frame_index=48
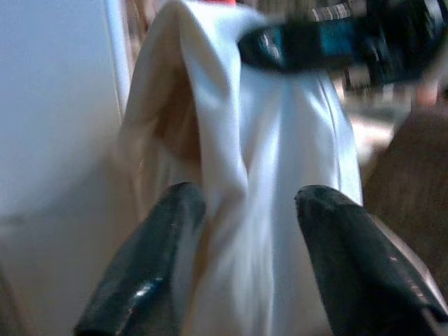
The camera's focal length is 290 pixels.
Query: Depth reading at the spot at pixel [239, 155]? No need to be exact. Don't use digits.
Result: Twelve centimetres
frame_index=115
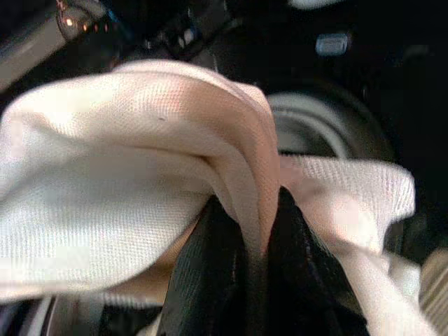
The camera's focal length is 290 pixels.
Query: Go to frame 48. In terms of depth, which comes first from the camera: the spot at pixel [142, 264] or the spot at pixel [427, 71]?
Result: The spot at pixel [142, 264]
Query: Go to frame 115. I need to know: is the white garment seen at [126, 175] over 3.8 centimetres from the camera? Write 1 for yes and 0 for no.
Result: 1
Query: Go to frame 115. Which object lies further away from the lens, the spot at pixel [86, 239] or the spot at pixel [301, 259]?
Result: The spot at pixel [86, 239]
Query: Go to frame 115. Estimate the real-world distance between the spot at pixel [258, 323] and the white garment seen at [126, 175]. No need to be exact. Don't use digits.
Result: Five centimetres
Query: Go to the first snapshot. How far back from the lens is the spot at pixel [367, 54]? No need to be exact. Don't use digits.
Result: Fifteen centimetres
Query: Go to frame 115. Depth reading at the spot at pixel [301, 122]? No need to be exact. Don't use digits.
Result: Forty-six centimetres
